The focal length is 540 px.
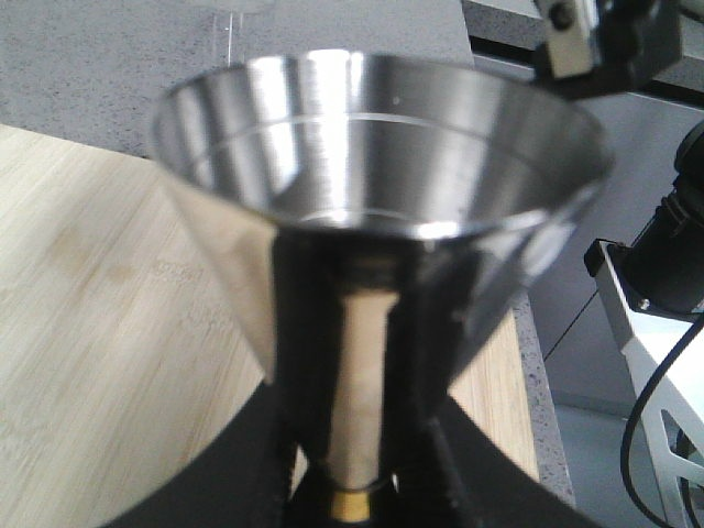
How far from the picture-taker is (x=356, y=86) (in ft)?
0.357

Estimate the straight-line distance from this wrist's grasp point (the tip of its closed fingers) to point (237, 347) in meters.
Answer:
0.101

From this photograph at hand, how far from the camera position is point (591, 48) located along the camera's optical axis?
0.293 ft

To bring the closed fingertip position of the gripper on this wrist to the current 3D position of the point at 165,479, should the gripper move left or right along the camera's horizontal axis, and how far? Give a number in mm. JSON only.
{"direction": "left", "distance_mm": 57}

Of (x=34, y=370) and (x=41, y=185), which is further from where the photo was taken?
(x=41, y=185)

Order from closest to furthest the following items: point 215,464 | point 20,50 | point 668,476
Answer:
point 215,464, point 20,50, point 668,476

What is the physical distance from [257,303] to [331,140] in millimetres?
57

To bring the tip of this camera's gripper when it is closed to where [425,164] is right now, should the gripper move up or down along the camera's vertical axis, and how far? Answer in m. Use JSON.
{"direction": "up", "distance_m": 0.049}

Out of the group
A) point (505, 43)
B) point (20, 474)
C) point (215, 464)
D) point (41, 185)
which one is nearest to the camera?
point (215, 464)

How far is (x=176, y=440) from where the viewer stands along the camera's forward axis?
0.177 meters

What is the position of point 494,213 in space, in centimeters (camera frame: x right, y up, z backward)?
(2.8, 0.5, -10.6)

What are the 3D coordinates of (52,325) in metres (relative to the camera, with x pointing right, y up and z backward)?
(-0.108, -0.030, -0.198)

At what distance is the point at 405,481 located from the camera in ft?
0.238

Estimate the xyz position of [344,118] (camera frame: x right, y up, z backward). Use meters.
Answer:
(-0.002, 0.025, -0.111)

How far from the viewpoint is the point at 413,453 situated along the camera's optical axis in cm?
7.7

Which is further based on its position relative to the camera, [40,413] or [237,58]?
[237,58]

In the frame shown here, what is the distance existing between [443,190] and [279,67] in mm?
40

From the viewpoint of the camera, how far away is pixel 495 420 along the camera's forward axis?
0.207 meters

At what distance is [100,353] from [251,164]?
12.6 cm

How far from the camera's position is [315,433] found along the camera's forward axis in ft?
0.243

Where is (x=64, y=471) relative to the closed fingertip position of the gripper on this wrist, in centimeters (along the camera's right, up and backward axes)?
(-8.5, -3.5, -4.7)

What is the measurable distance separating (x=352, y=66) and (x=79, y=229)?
17.6 centimetres

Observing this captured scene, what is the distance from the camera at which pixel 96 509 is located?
15.7 cm

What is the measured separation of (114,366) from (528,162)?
0.158 metres

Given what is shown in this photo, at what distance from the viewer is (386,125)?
11.2cm

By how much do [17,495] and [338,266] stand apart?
0.511 feet

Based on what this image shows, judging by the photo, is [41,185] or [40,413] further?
[41,185]
